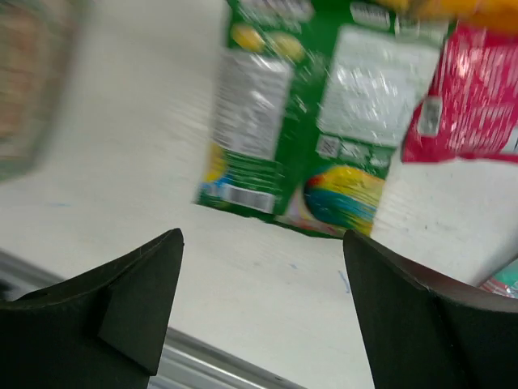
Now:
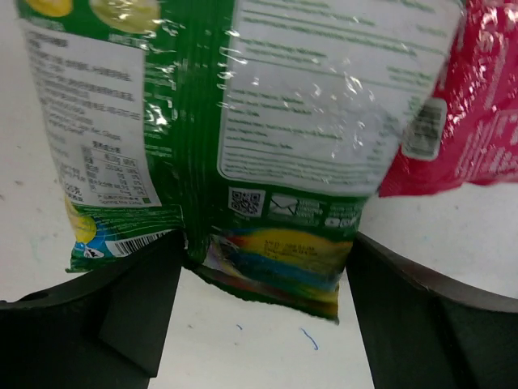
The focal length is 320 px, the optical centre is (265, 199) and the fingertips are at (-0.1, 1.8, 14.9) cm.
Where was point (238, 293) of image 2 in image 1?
[302, 232]
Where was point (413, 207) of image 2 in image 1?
[423, 173]
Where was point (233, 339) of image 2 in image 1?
[286, 279]
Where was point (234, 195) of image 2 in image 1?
[322, 141]
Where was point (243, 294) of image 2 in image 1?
[305, 232]
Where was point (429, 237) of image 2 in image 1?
[433, 198]
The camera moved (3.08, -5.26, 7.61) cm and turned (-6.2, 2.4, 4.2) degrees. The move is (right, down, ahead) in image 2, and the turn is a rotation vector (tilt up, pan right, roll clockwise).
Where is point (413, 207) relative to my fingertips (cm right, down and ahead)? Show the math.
Match in image 1: (423, 173)
Lens distortion: small
Without the rotation = (423, 173) rotated by (6.2, -2.4, -4.2) degrees = (406, 128)
Shift in y = 128 - 207 = -79 px
Pixels from centre = 128 - 199 = -71 px
Depth = (focal length · move down - pixels from centre · move ahead) / shift = (320 · (-5.26) - (-71) · 7.61) / (-79) = (-1683.2 - (-540.31)) / (-79) = -1142.89 / (-79) = 14.5 cm
Right of the camera = (x - centre x) · depth / focal length = (413 - 265) · 14.5 / 320 = 6.7 cm
Down from the camera = (y - centre y) · depth / focal length = (207 - 199) · 14.5 / 320 = 0.4 cm
Offset = (right, down, depth) - fingertips = (6.7, 0.4, 14.5) - (-0.1, 1.8, 14.9) = (6.8, -1.4, -0.4) cm
Would closing now pinch that exact spot? no
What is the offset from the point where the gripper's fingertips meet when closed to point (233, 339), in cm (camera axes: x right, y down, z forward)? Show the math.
Match in image 1: (286, 279)
Lens distortion: small
Without the rotation = (286, 279) rotated by (6.2, -2.4, -4.2) degrees = (277, 242)
Shift in y = 242 - 339 = -97 px
Pixels from centre = 242 - 199 = 43 px
Depth = (focal length · move down - pixels from centre · move ahead) / shift = (320 · (-5.26) - 43 · 7.61) / (-97) = (-1683.2 - 327.23) / (-97) = -2010.43 / (-97) = 20.7 cm
Right of the camera = (x - centre x) · depth / focal length = (233 - 265) · 20.7 / 320 = -2.1 cm
Down from the camera = (y - centre y) · depth / focal length = (339 - 199) · 20.7 / 320 = 9.1 cm
Offset = (right, down, depth) - fingertips = (-2.1, 9.1, 20.7) - (-0.1, 1.8, 14.9) = (-2.0, 7.3, 5.8) cm
Would closing now pinch that exact spot? no
